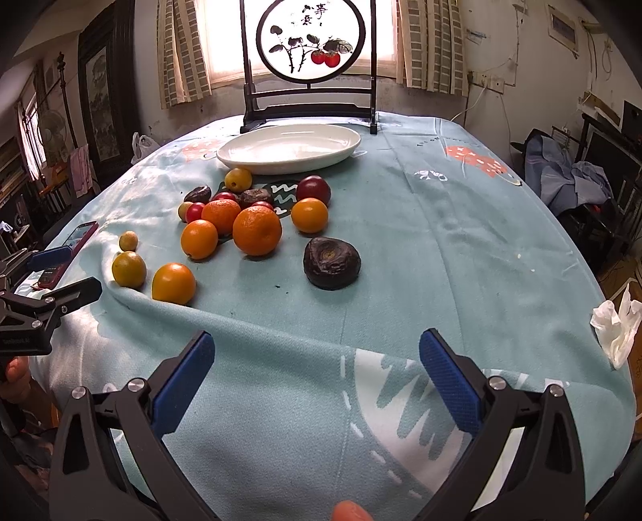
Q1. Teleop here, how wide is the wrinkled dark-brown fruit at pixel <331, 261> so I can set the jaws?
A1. A grasp on the wrinkled dark-brown fruit at pixel <331, 261> requires a jaw opening of about 0.045m.

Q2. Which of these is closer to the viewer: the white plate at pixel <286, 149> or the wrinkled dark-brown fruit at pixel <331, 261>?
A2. Out of the white plate at pixel <286, 149> and the wrinkled dark-brown fruit at pixel <331, 261>, closest to the camera is the wrinkled dark-brown fruit.

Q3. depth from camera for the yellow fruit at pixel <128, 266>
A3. The range from the camera to the yellow fruit at pixel <128, 266> is 0.186m.

